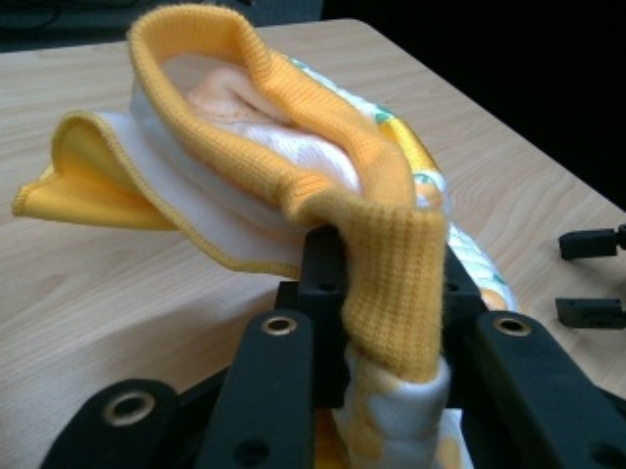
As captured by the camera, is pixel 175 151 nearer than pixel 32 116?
Yes

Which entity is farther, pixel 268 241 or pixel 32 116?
pixel 32 116

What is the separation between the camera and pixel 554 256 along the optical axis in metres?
0.35

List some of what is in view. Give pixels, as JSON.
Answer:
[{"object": "garment", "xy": [237, 127]}]

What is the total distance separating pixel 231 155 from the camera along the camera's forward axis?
0.10 meters

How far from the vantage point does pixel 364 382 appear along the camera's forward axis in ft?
0.24

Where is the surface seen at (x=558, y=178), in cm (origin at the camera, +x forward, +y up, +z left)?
(42.9, 5.8, -25.5)

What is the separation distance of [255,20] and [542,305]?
202.2 centimetres

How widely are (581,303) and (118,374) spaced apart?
288 mm

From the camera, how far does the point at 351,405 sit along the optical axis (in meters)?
0.08

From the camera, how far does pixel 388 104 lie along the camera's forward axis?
445 millimetres

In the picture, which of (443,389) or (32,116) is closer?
(443,389)

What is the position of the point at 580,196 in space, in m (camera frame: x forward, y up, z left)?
(0.419, 0.039, -0.271)

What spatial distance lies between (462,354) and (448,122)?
1.368 feet

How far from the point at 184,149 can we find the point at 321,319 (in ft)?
0.21

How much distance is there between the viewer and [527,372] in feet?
0.19

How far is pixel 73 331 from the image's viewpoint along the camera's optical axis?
0.730 ft

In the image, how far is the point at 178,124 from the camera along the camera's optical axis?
0.11 m
